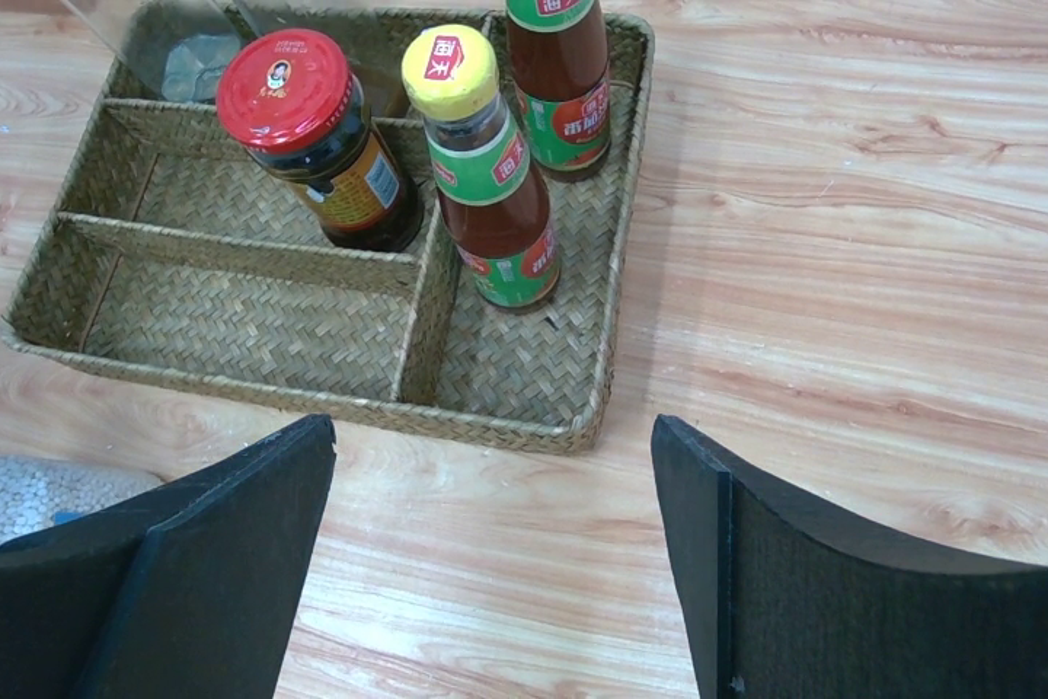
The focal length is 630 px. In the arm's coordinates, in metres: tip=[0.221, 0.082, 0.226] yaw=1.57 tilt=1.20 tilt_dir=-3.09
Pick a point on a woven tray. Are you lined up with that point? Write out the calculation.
Woven tray: pixel (188, 291)
Going straight down, the gripper lands at: (557, 504)
Error right in the image ≈ -0.248 m
Error up in the image ≈ 0.143 m
Image right, in the arm's axes = (cos(yaw), sin(yaw)) = (cos(1.57), sin(1.57)) = (0.001, 1.000)
Image up, in the arm's axes = (-sin(yaw), cos(yaw)) = (-1.000, 0.001)
Move = error right × image right + error up × image up = -0.248 × (0.001, 1.000) + 0.143 × (-1.000, 0.001) = (-0.143, -0.248) m
Goal = tip + move = (0.221, 0.082) + (-0.143, -0.248) = (0.078, -0.166) m
Distance to move = √((-0.143)² + (-0.248)²) = 0.286 m
Lined up (within 0.02 m)? 0.286 ≥ 0.02, so no
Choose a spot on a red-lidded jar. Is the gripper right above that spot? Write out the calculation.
Red-lidded jar: pixel (291, 105)
Going straight down, the gripper lands at: (557, 504)
Error right in the image ≈ -0.107 m
Error up in the image ≈ 0.166 m
Image right, in the arm's axes = (cos(yaw), sin(yaw)) = (cos(1.57), sin(1.57)) = (0.001, 1.000)
Image up, in the arm's axes = (-sin(yaw), cos(yaw)) = (-1.000, 0.001)
Move = error right × image right + error up × image up = -0.107 × (0.001, 1.000) + 0.166 × (-1.000, 0.001) = (-0.166, -0.107) m
Goal = tip + move = (0.221, 0.082) + (-0.166, -0.107) = (0.055, -0.025) m
Distance to move = √((-0.166)² + (-0.107)²) = 0.197 m
Lined up (within 0.02 m)? 0.197 ≥ 0.02, so no
